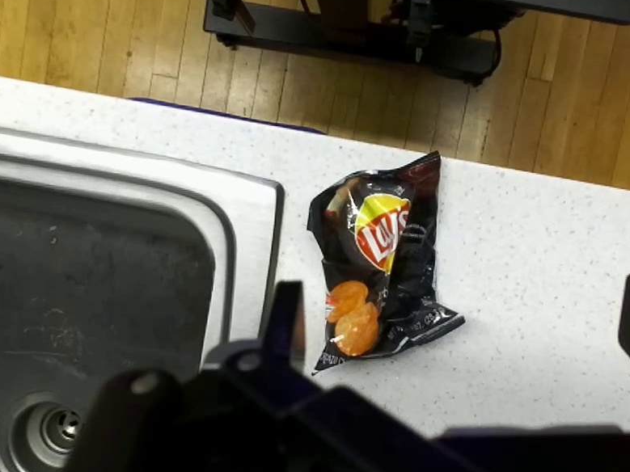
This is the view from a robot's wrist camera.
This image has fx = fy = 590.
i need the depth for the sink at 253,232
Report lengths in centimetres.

about 47.5 cm

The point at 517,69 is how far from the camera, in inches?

about 50.4 in

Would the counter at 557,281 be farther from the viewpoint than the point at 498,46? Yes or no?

no

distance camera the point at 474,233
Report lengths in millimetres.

about 464 mm

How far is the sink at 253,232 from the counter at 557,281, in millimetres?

about 245 mm

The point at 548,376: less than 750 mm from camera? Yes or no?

yes

